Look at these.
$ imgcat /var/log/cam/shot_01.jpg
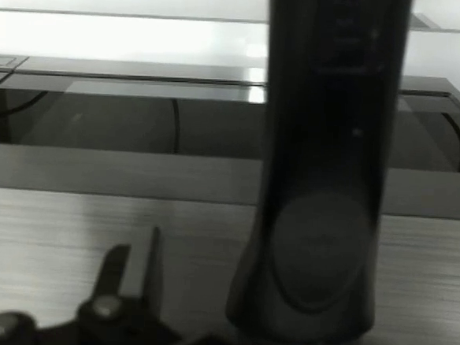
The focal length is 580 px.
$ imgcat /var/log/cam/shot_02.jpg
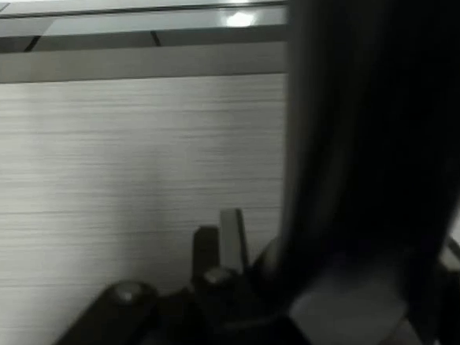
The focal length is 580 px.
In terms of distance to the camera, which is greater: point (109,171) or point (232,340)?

point (109,171)

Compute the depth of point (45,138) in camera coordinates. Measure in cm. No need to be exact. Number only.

25

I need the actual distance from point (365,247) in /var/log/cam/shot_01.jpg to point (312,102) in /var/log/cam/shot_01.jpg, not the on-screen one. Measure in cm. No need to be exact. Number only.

4

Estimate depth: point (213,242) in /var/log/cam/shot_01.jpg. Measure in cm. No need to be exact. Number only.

21

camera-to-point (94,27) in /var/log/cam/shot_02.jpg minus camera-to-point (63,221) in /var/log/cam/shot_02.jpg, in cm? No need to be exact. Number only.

26

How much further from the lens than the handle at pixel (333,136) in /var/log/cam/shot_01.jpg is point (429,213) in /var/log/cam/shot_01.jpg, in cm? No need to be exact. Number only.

10

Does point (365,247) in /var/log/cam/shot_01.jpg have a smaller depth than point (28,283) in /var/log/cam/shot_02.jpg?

Yes

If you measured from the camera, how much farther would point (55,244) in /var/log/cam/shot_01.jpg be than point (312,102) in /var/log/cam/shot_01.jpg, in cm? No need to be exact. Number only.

11

